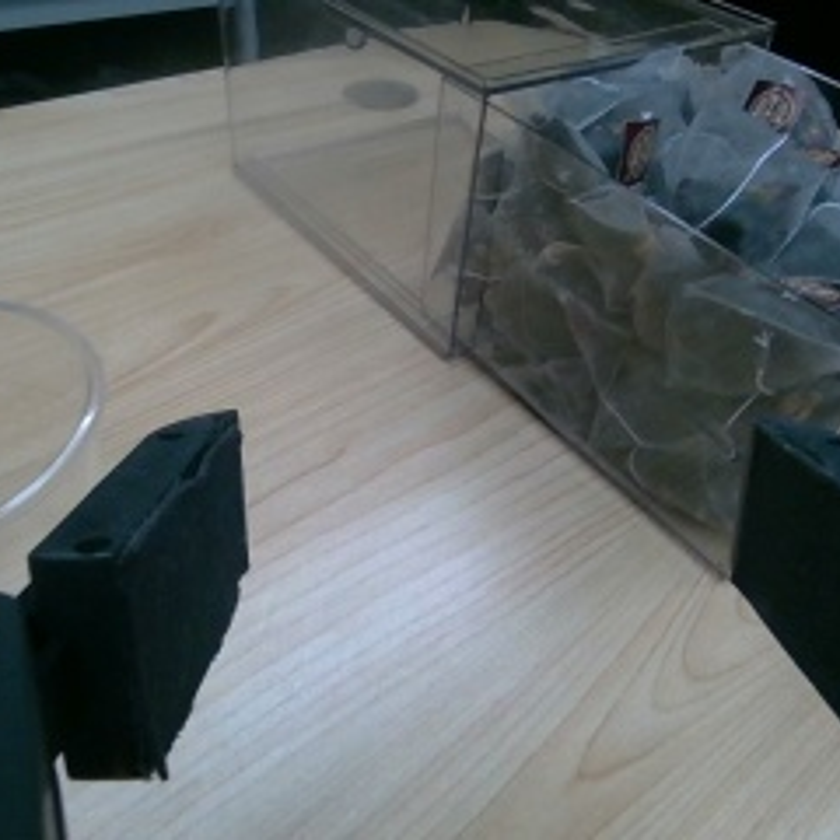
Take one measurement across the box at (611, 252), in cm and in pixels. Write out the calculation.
Physical span ≈ 15.2 cm
Opposite edges: (509, 383), (768, 53)
Span in the image = sqrt((768 - 509)^2 + (383 - 53)^2) = 420 px
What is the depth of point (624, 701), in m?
0.211
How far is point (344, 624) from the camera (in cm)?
22.1
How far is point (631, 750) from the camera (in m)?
0.201
